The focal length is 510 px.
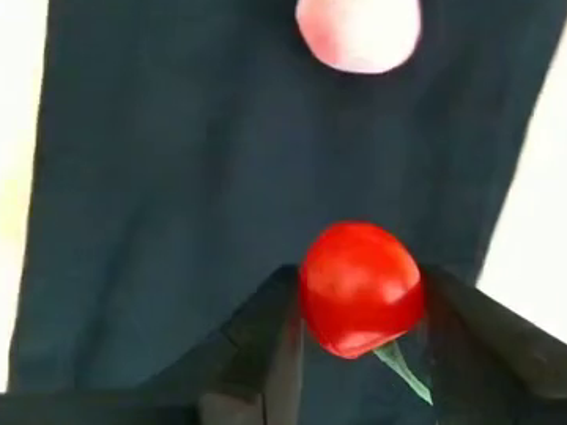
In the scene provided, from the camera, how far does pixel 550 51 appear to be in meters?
0.15

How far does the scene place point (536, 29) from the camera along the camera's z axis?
147mm

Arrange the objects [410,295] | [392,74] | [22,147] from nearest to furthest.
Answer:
1. [410,295]
2. [392,74]
3. [22,147]

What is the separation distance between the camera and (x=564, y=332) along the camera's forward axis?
161 mm

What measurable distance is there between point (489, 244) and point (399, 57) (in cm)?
6.6

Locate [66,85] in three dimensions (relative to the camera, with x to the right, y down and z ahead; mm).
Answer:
(-69, -40, 166)

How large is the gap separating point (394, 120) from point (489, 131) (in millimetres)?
30

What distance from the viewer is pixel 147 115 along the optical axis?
159 millimetres

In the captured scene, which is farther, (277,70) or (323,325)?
(277,70)

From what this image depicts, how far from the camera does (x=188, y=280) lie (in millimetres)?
161

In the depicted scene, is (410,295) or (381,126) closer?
(410,295)

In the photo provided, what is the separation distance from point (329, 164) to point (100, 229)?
76 mm

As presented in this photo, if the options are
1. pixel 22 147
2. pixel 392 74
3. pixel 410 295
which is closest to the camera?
pixel 410 295

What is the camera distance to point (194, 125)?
0.519ft

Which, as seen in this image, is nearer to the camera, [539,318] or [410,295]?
[410,295]

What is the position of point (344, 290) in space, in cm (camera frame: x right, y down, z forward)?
(1.1, 1.4, 9.4)

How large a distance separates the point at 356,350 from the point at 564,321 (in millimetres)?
101

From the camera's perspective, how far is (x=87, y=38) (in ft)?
0.53

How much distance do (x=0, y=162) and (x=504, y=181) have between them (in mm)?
166

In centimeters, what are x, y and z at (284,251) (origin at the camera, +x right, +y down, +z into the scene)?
(0.1, 1.2, 15.7)

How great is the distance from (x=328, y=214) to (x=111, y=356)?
0.09 meters

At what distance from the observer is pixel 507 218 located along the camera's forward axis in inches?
6.26

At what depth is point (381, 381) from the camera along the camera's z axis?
0.530 ft
